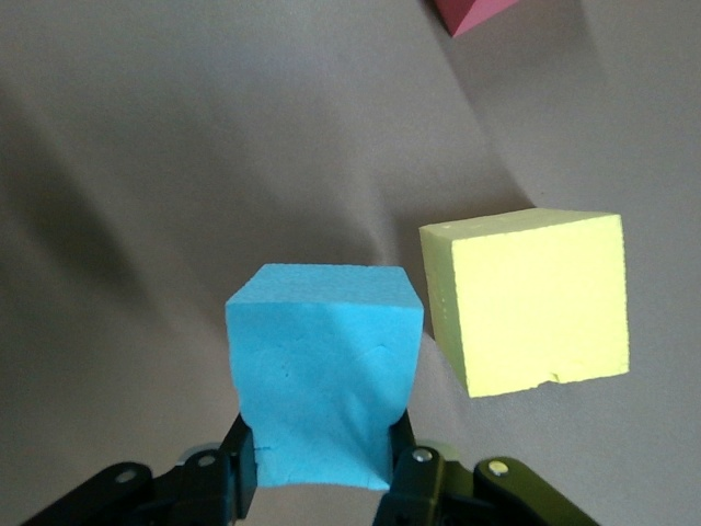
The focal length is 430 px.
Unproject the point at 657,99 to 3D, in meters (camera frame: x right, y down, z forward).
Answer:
(0.142, -0.077, 0.195)

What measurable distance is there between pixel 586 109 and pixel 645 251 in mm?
76

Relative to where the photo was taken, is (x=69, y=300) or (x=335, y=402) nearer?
(x=335, y=402)

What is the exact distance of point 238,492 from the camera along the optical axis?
0.396 feet

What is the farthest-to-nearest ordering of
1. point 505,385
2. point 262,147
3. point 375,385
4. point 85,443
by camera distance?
1. point 85,443
2. point 262,147
3. point 505,385
4. point 375,385

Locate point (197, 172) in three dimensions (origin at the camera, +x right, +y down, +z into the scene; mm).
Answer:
(-73, -43, 199)

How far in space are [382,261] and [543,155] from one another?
91 millimetres

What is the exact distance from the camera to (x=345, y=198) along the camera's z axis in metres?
0.201

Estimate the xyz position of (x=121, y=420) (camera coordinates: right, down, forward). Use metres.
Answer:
(-0.120, 0.081, 0.218)

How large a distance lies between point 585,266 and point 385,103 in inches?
4.38

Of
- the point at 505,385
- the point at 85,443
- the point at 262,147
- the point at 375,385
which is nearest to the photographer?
the point at 375,385

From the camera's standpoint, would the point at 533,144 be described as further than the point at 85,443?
No

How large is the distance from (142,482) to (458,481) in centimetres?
8.1

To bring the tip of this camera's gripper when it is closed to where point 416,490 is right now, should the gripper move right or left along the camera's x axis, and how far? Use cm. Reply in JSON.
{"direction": "right", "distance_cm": 2.5}

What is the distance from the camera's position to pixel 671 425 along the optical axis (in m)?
0.221

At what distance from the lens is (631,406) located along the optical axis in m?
0.219

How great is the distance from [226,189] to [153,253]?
48 mm

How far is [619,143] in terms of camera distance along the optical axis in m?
0.198

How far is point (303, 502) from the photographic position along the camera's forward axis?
0.741 ft

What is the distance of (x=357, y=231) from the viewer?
0.669ft

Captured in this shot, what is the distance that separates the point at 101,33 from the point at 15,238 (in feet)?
0.343

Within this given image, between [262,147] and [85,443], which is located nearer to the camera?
[262,147]

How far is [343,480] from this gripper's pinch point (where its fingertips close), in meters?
0.031

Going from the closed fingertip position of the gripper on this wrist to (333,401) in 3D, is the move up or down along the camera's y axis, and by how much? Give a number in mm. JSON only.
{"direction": "up", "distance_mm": 18}

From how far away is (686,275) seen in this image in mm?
209

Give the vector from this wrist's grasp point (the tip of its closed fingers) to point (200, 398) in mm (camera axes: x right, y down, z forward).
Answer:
(-67, 9, 52)

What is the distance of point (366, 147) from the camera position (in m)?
0.198
